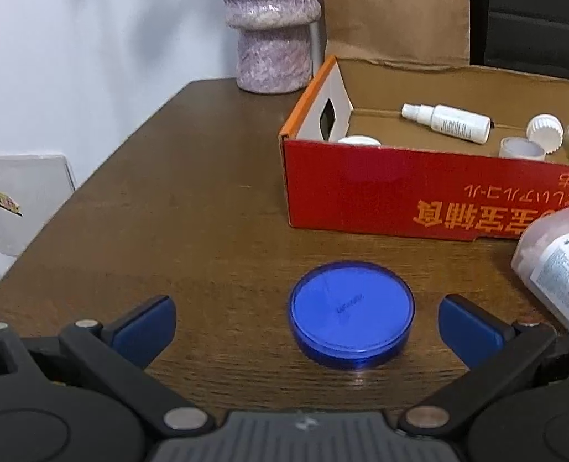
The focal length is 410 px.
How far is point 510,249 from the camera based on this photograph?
0.832 ft

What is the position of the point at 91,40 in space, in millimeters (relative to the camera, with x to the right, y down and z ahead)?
(-358, -338, 635)

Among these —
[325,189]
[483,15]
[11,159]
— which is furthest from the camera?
[11,159]

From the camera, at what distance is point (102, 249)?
0.288 meters

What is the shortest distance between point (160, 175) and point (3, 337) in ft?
1.012

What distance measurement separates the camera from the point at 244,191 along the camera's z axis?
1.116 feet

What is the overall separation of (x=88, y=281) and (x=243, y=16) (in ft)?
1.219

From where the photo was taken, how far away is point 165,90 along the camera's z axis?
0.677m

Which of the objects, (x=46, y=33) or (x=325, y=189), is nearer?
(x=325, y=189)

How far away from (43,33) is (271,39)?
49.5 cm

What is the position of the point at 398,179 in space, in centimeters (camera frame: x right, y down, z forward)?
(7.1, -3.2, 24.7)

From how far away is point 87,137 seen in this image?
30.00 inches

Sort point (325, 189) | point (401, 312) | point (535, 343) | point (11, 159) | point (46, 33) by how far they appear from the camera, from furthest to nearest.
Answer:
point (11, 159) → point (46, 33) → point (325, 189) → point (401, 312) → point (535, 343)

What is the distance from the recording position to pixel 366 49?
52.2 centimetres

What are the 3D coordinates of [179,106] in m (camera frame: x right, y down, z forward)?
(-0.142, -0.164, 0.523)

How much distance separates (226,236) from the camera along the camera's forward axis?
0.293 meters

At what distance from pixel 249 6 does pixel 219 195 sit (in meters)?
0.273

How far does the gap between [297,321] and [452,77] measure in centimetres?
33.9

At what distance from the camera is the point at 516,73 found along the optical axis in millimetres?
376

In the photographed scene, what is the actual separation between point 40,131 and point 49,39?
0.708 ft

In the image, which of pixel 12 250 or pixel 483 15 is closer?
pixel 483 15

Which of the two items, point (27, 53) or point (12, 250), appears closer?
point (27, 53)

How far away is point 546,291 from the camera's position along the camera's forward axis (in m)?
0.199
